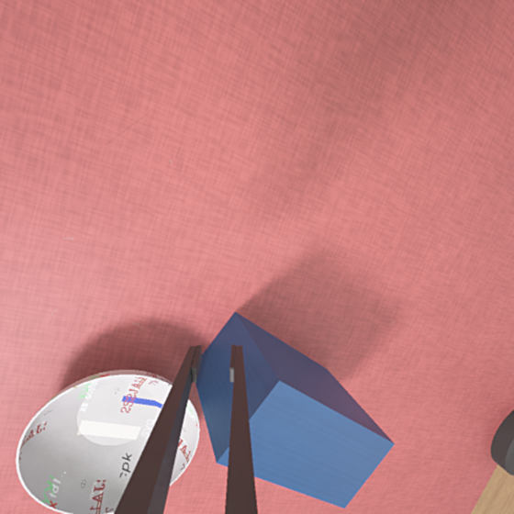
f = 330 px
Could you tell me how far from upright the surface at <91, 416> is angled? Roughly 90°.
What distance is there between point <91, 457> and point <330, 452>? Roughly 0.151 m.
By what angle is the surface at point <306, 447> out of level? Roughly 0°.
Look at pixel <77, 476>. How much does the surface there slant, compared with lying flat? Roughly 47°.
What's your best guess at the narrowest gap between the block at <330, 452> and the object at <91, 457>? Roughly 0.005 m.
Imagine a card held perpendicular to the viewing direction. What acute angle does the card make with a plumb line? Roughly 65°.
